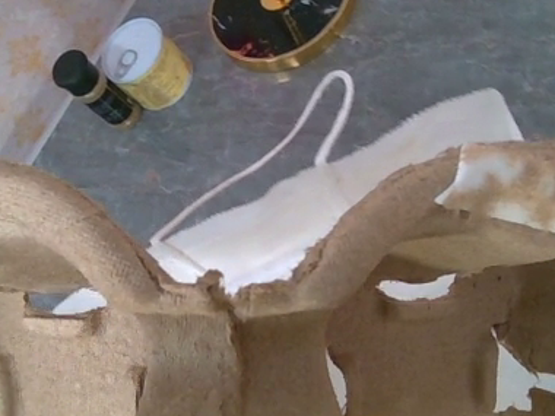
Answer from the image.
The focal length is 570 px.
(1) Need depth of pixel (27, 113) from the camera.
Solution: 73.0 cm
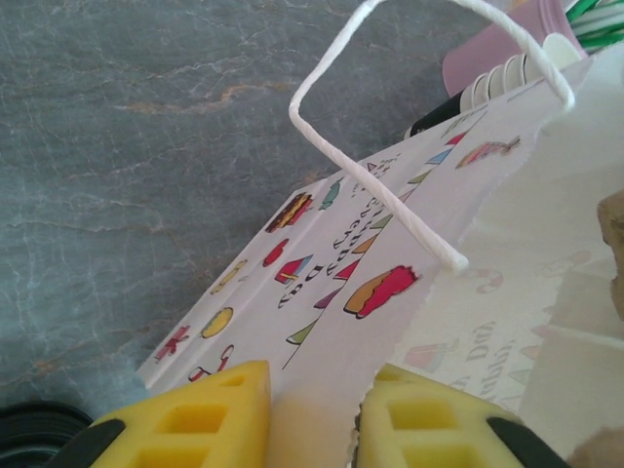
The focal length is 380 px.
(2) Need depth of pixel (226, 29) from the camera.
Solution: 37.0 cm
